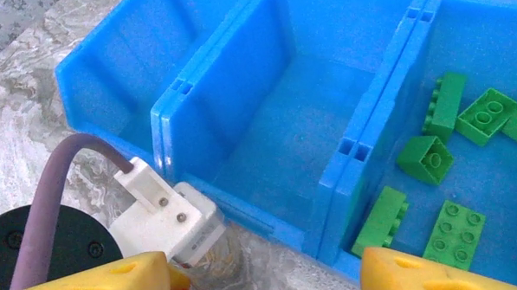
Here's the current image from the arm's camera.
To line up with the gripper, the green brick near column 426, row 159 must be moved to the left in this image.
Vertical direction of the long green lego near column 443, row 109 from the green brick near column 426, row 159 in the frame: up
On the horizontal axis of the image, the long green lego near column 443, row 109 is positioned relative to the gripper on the right.
